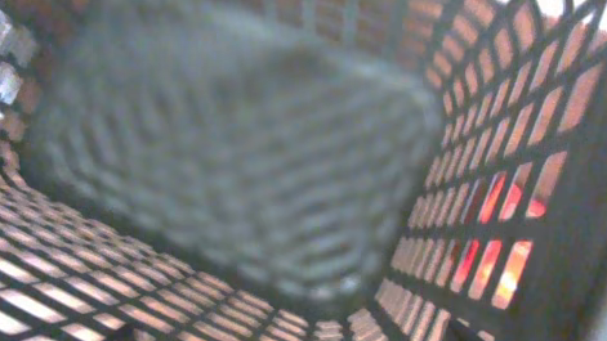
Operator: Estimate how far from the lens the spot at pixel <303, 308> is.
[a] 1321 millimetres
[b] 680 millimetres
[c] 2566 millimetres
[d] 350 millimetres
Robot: [d]
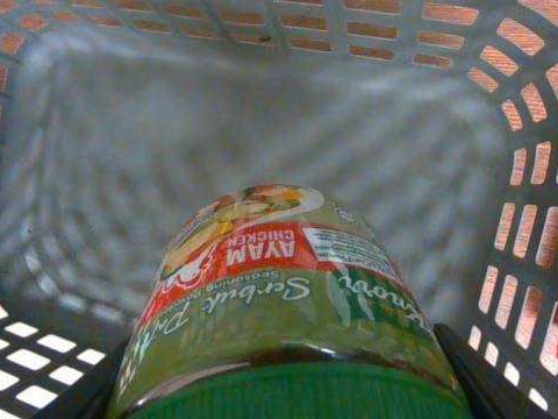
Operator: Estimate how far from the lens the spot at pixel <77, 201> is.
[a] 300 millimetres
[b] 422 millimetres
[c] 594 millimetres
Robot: [a]
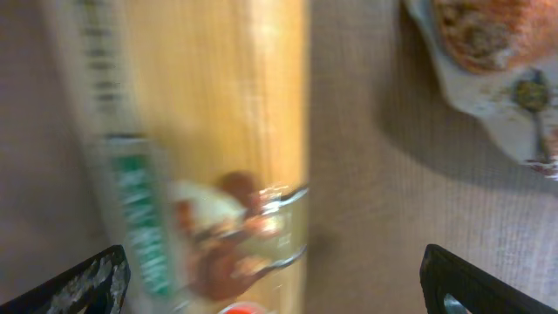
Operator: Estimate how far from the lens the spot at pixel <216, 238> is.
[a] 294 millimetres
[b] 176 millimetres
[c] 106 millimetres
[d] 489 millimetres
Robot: [c]
